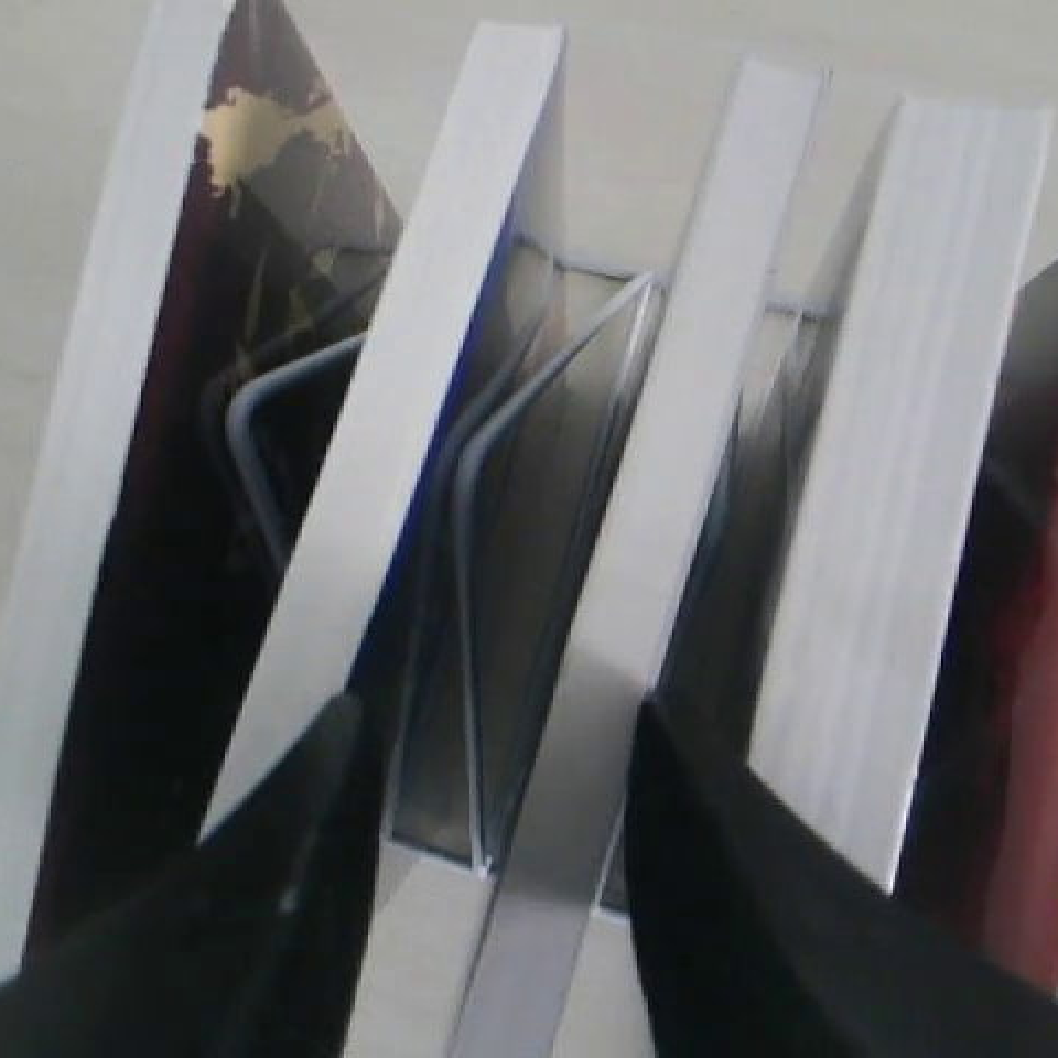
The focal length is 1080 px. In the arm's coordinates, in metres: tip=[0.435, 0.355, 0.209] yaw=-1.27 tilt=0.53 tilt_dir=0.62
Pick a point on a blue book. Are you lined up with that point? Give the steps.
Blue book: at (413, 430)
Going straight down, the gripper lands at: (517, 764)
Gap right in the picture ≈ -0.015 m
Gap up in the picture ≈ 0.040 m
Picture right, in the arm's axes = (cos(yaw), sin(yaw)) = (cos(-1.27), sin(-1.27)) = (0.296, -0.955)
Picture up, in the arm's axes = (-sin(yaw), cos(yaw)) = (0.955, 0.296)
Move = gap right × picture right + gap up × picture up = -0.015 × (0.296, -0.955) + 0.040 × (0.955, 0.296) = (0.034, 0.026) m
Goal = tip + move = (0.435, 0.355) + (0.034, 0.026) = (0.469, 0.381) m
Distance to move = √(0.034² + 0.026²) = 0.043 m
Lined up (within 0.02 m)? 0.043 ≥ 0.02, so no
